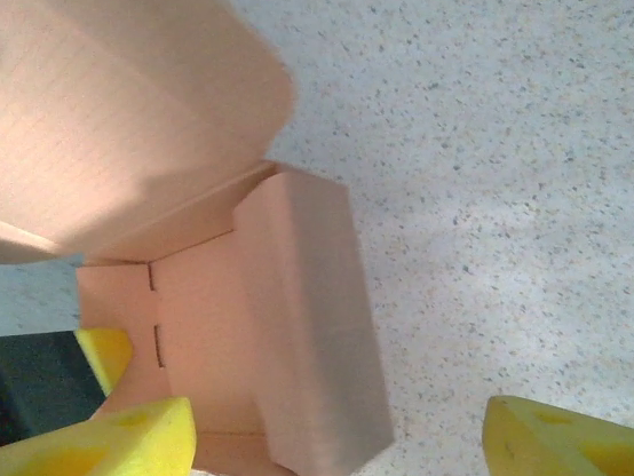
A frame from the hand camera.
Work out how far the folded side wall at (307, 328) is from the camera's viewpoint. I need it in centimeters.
14.6 cm
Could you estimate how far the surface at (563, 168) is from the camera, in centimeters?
29.0 cm
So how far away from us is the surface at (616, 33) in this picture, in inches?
12.1 in
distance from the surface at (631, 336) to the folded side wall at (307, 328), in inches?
9.0 in
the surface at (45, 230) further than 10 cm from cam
Yes
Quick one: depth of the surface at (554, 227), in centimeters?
28.2 cm
